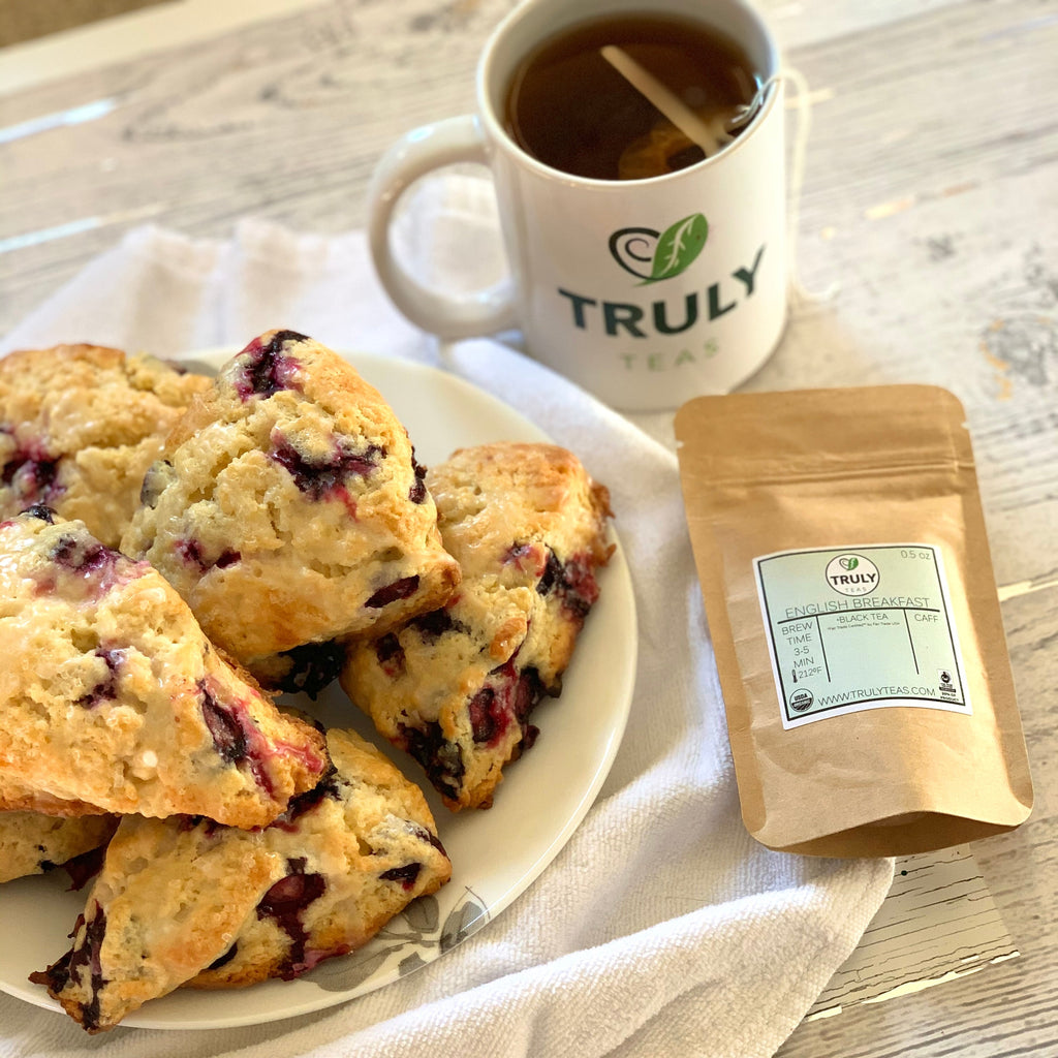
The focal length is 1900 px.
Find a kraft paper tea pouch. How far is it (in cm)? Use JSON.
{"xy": [853, 618], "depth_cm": 50.2}
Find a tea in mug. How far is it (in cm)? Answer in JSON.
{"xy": [617, 112], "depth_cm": 53.7}
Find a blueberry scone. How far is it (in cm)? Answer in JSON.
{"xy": [249, 891], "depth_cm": 45.9}
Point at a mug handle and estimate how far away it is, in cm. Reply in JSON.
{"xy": [380, 220], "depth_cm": 56.4}
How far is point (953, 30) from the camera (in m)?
0.668
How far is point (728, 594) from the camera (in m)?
0.522
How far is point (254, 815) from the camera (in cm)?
45.3
